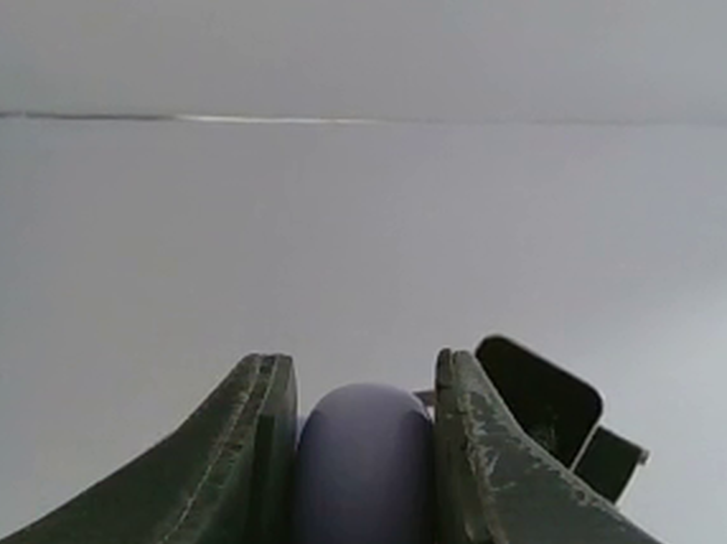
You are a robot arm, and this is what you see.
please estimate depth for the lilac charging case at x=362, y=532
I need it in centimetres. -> roughly 12.6 centimetres
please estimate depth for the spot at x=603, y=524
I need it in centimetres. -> roughly 8.5 centimetres
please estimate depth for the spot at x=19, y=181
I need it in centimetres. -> roughly 86.3 centimetres
